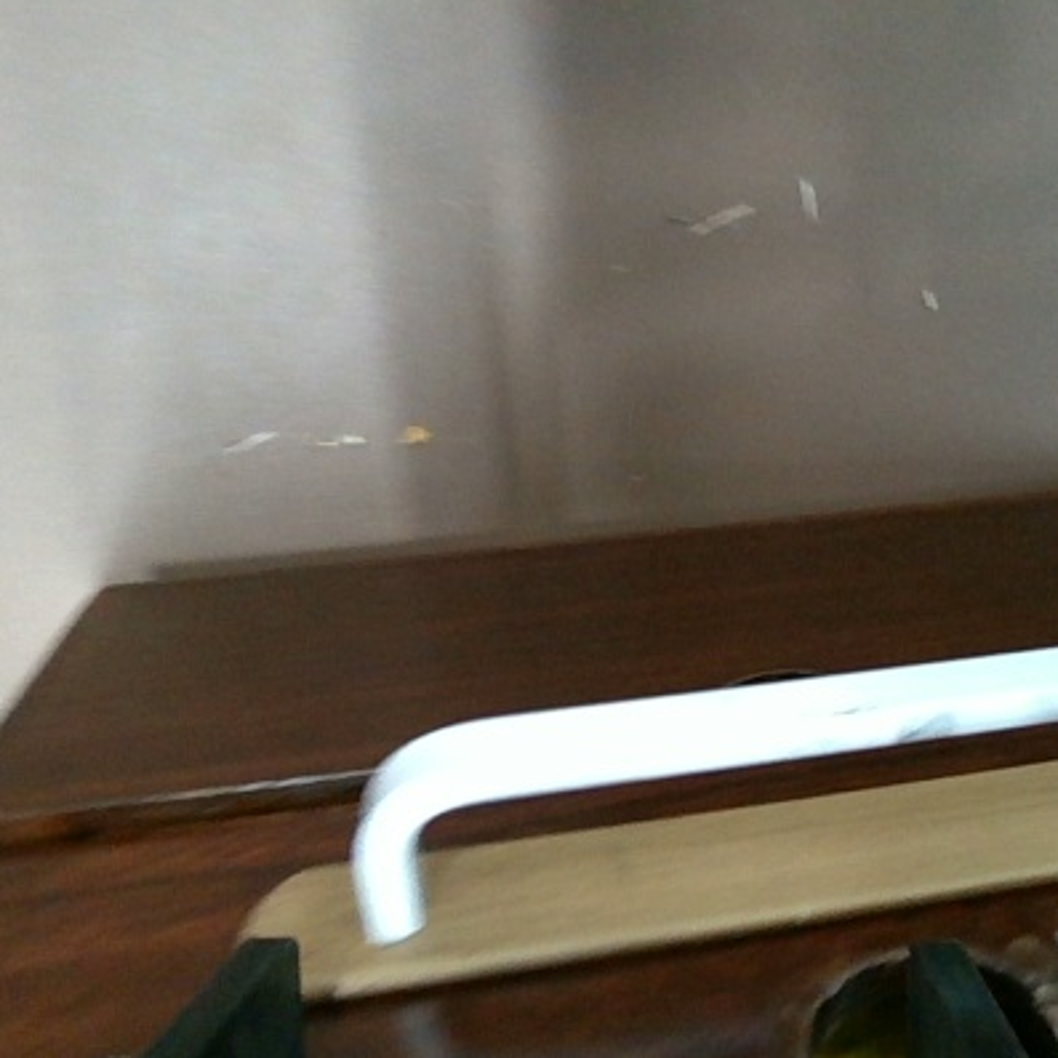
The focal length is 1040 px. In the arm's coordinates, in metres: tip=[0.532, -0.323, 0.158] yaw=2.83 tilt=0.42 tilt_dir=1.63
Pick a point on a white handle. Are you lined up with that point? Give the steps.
White handle: at (518, 755)
Spot straight below the gripper: (607, 969)
Offset right in the picture ≈ -0.011 m
Offset up in the picture ≈ 0.036 m
Picture right, in the arm's axes = (cos(yaw), sin(yaw)) = (cos(2.83), sin(2.83)) = (-0.952, 0.307)
Picture up, in the arm's axes = (-sin(yaw), cos(yaw)) = (-0.307, -0.952)
Move = offset right × picture right + offset up × picture up = -0.011 × (-0.952, 0.307) + 0.036 × (-0.307, -0.952) = (-0.001, -0.038) m
New position = tip + move = (0.532, -0.323) + (-0.001, -0.038) = (0.531, -0.361) m
Length of the move = √((-0.001)² + (-0.038)²) = 0.038 m
Lined up (within 0.02 m)? 0.038 ≥ 0.02, so no
